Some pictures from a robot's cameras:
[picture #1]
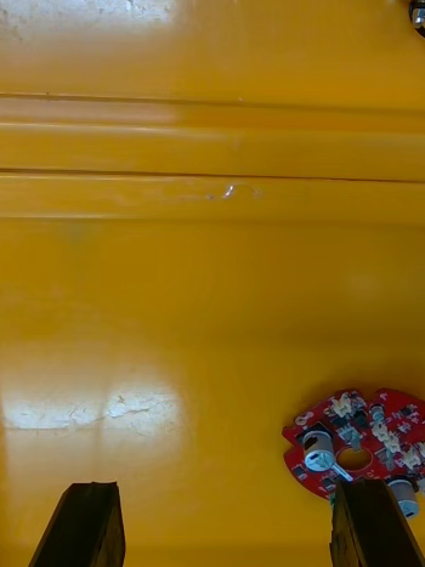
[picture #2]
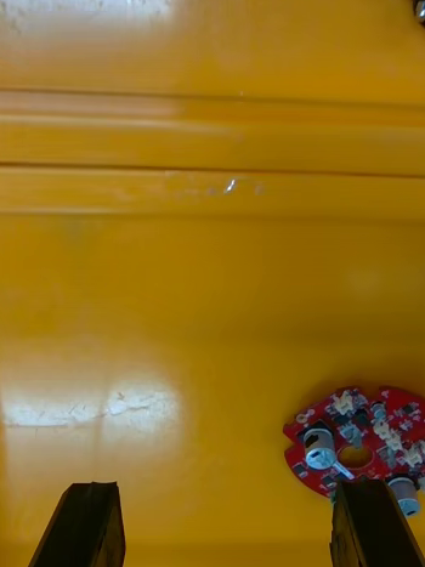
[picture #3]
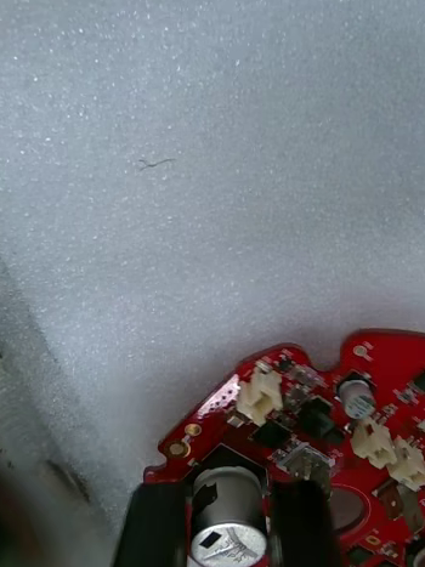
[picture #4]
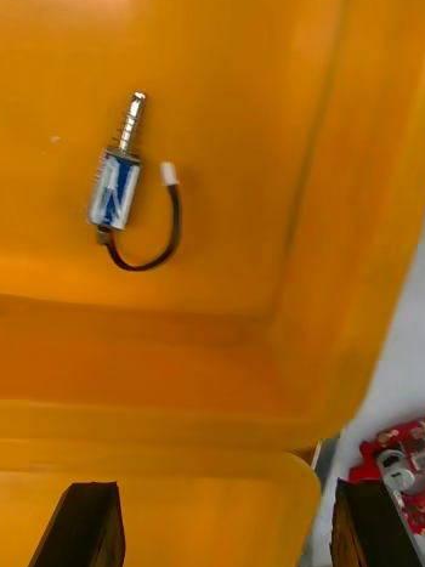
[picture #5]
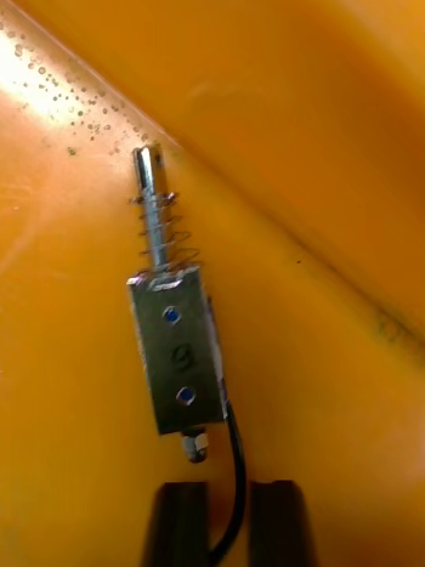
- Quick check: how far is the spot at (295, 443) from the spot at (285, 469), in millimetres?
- 6 mm
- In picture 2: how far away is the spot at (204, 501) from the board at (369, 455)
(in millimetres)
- 102 mm
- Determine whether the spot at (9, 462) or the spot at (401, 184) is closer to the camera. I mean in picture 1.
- the spot at (401, 184)
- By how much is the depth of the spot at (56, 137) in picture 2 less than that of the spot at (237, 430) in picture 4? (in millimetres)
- 26 mm
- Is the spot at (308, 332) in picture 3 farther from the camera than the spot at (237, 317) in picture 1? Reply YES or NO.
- NO
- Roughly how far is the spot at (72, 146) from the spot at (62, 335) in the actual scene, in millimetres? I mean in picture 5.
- 40 mm
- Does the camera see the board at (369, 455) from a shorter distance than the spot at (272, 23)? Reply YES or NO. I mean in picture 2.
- NO
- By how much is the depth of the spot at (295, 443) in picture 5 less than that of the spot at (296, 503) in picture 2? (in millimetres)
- 183 mm
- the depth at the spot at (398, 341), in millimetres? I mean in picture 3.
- 94 mm
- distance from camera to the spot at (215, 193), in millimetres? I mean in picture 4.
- 204 mm
